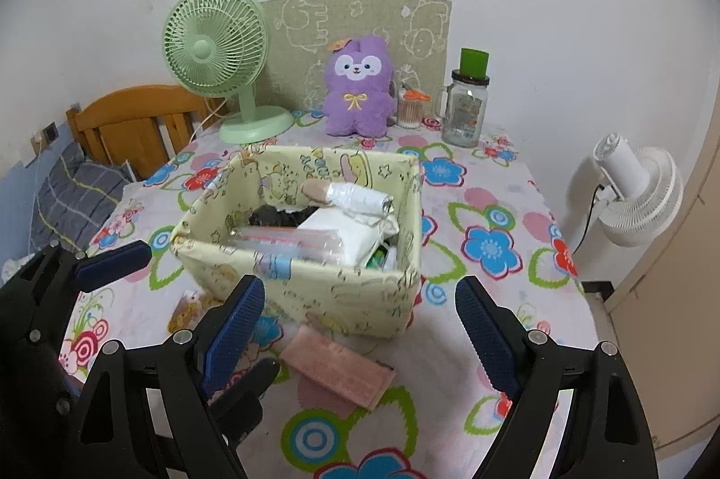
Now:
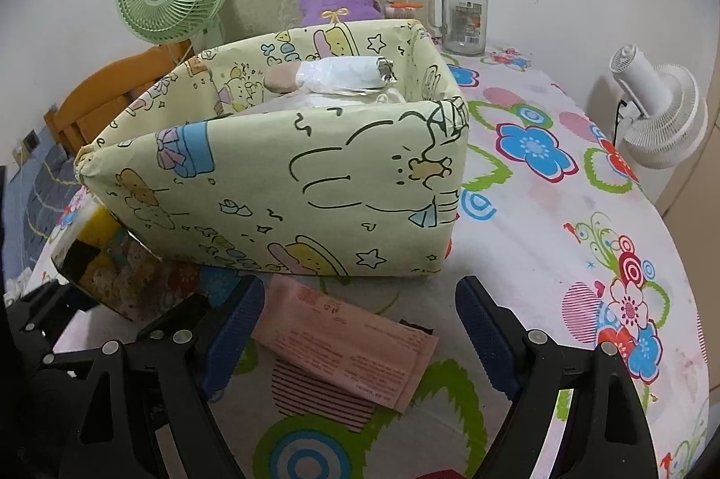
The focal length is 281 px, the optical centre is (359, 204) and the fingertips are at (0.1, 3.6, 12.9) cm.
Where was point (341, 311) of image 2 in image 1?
[343, 352]
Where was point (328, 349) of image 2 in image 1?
[333, 372]
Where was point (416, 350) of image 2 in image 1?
[382, 377]
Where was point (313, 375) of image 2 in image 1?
[323, 386]
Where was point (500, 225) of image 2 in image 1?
[448, 310]
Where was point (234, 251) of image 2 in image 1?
[281, 312]
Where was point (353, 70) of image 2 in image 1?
[366, 204]
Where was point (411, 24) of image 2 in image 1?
[411, 161]
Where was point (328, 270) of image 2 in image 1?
[338, 329]
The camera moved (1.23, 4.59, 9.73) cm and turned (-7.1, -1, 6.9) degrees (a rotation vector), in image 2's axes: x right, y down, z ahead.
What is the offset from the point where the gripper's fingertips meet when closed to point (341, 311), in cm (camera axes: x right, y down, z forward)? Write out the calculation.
In image 1: (343, 352)
Lens distortion: noticeable, but triangulation still works here
With the camera's turn undone = (343, 352) rotated by (7.1, 1, -6.9) degrees = (364, 311)
Disparity in x = 364 - 341 = 23 px
Pixels from centre = 364 - 359 = 5 px
Depth = (focal length * move right - pixels from centre * move ahead) / disparity = (281 * 1.23 - 5 * 9.73) / 23 = (345.63 - 48.65) / 23 = 296.98 / 23 = 12.9 cm
Right of the camera: about -0.9 cm
Down from the camera: about 5.2 cm
From the fingertips = (right, down, depth) - fingertips = (-0.9, 5.2, 12.9) - (0.1, 3.6, 12.9) = (-1.0, 1.6, 0.0) cm
Between the fingers? maybe
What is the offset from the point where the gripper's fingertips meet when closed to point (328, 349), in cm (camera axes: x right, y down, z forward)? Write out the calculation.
In image 1: (333, 372)
Lens distortion: too large to triangulate
Depth: about 11.4 cm
Right of the camera: about -1.4 cm
Down from the camera: about 6.5 cm
From the fingertips = (right, down, depth) - fingertips = (-1.4, 6.5, 11.4) - (0.1, 3.6, 12.9) = (-1.5, 2.9, -1.5) cm
Between the fingers? no
